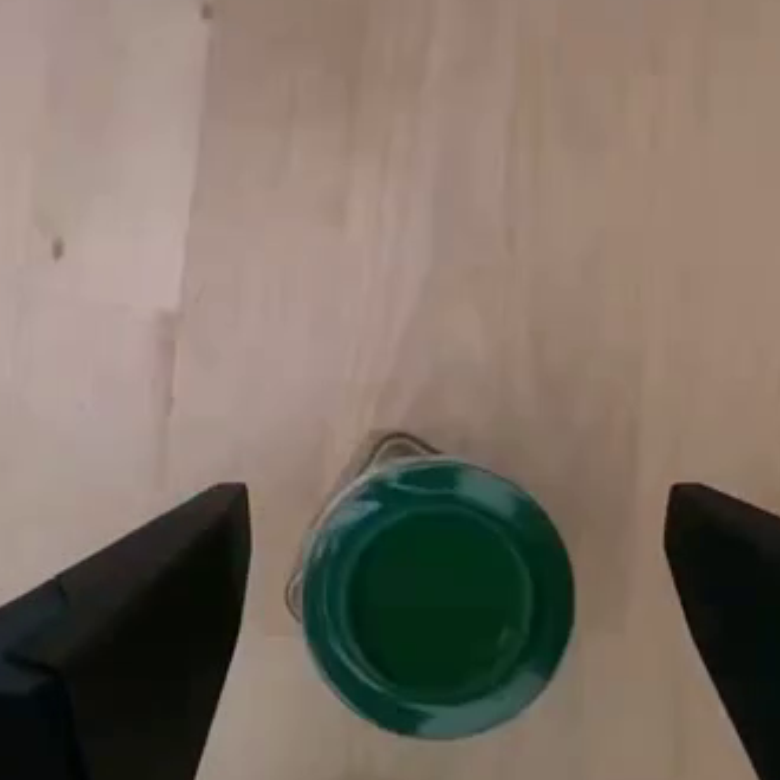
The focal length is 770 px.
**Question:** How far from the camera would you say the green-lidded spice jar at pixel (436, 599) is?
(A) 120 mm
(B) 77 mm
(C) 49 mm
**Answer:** (A) 120 mm

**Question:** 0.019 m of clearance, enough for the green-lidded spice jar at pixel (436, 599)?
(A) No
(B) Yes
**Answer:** (A) No

